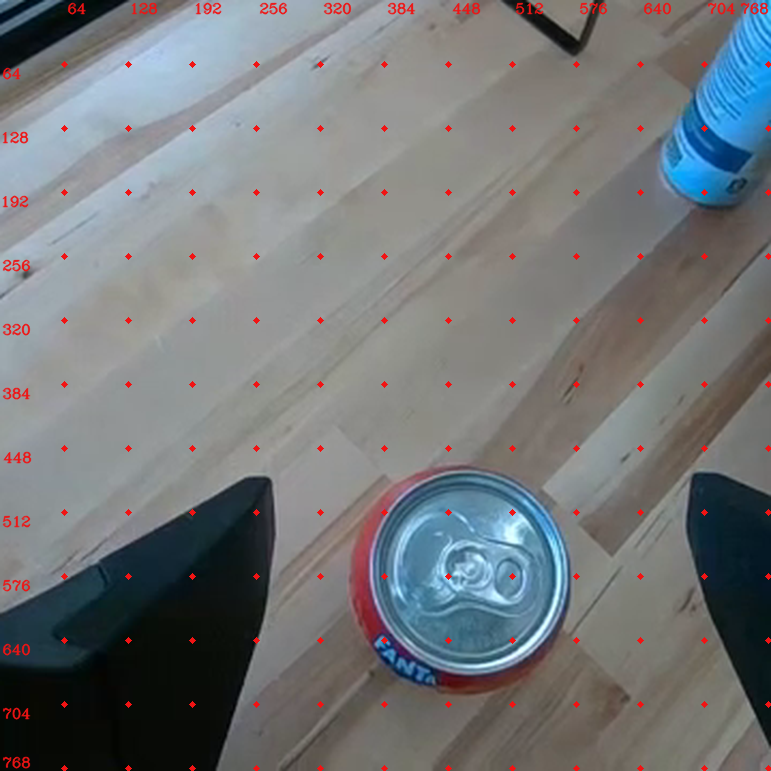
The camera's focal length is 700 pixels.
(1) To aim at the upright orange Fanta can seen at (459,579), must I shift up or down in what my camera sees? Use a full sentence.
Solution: Aiming the end effector at the upright orange Fanta can seen at (459,579) requires, in the camera image, a move down.
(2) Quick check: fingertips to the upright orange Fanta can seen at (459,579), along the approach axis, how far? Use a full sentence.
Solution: The along-axis distance from the fingertips to the upright orange Fanta can seen at (459,579) works out to 6.2 centimetres.
